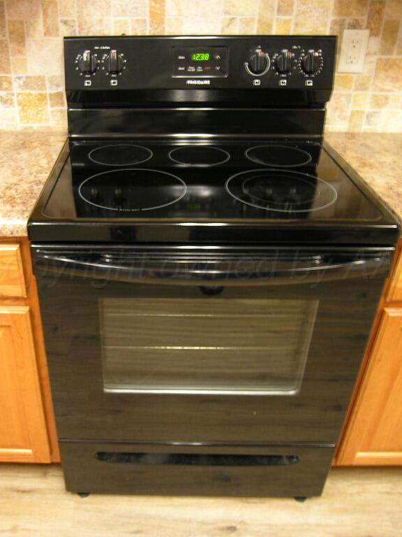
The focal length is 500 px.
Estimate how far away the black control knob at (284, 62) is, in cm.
136.7
